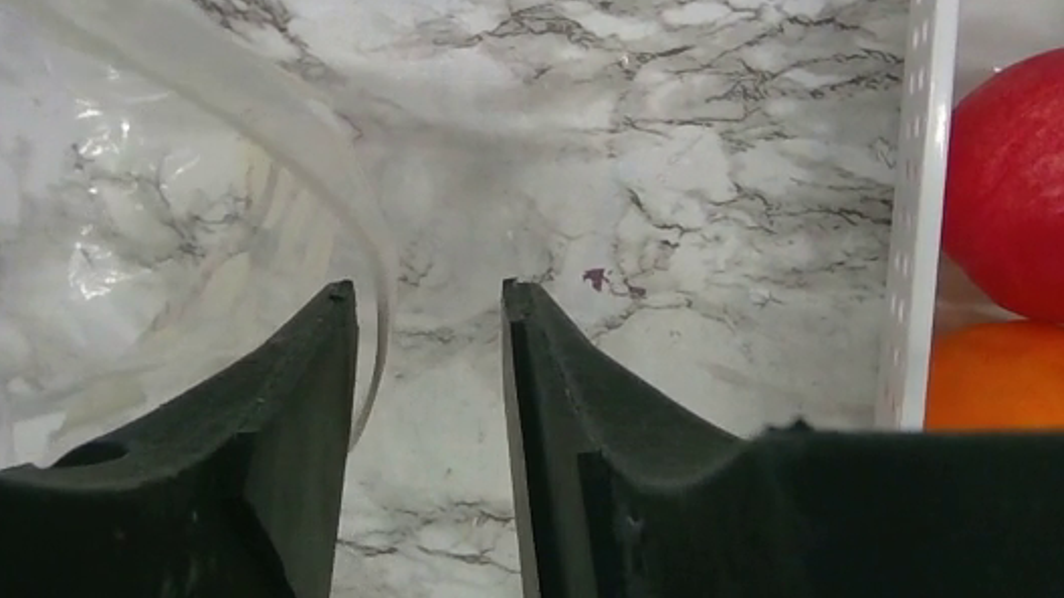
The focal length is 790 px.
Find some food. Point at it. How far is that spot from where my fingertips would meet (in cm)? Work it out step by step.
Where the fingertips would meet: at (433, 303), depth: about 14.9 cm
Food: at (1026, 154), depth: about 21.1 cm
Ahead = object depth - fingertip depth = 21.1 - 14.9 = 6.2 cm
Right of the fingertips: about 15.7 cm
Down from the fingertips: about -3.2 cm
Total distance = sqrt(ahead^2 + right^2 + down^2) = sqrt(6.2^2 + 15.7^2 + (-3.2)^2) = 17.2 cm
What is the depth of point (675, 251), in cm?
30.8
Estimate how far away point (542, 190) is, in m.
0.323
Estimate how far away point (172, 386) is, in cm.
38.2
